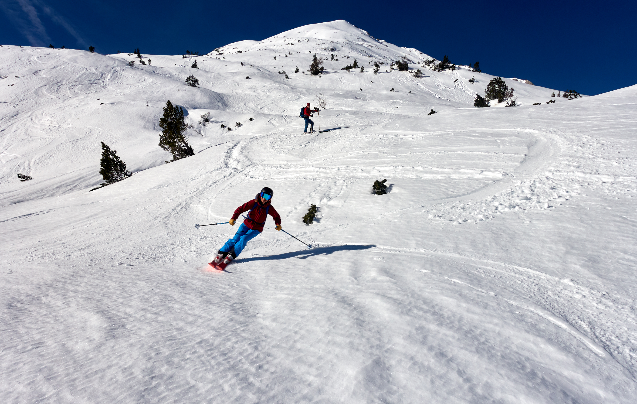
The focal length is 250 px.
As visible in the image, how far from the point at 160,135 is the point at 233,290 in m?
18.0

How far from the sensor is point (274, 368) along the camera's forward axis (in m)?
1.93

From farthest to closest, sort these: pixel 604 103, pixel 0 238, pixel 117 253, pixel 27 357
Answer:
pixel 604 103
pixel 0 238
pixel 117 253
pixel 27 357

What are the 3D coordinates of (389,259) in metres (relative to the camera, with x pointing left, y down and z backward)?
(-1.18, 0.96, -4.26)

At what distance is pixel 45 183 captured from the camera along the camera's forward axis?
53.6 feet

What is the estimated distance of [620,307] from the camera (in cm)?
271

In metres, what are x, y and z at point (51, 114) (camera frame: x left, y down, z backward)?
(26.93, -8.85, -25.70)

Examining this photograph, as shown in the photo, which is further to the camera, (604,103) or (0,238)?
(604,103)

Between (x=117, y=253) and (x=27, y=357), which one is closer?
(x=27, y=357)

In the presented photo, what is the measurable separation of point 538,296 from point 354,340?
2395 millimetres

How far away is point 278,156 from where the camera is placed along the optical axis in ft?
41.4

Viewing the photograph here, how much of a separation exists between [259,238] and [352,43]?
264 feet

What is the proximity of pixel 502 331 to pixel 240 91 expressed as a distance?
124 feet

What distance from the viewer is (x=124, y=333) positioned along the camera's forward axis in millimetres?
2416

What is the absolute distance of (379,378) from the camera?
5.94ft

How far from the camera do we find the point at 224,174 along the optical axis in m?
11.4

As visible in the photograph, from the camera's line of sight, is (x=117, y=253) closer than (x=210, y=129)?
Yes

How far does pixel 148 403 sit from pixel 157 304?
1.76 m

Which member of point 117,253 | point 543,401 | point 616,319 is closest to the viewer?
point 543,401

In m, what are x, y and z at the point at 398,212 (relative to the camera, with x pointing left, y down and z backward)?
(-1.99, 0.27, -6.34)

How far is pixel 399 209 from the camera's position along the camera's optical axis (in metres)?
6.49

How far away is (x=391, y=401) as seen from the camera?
1669 millimetres

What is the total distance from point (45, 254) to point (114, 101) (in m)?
29.7
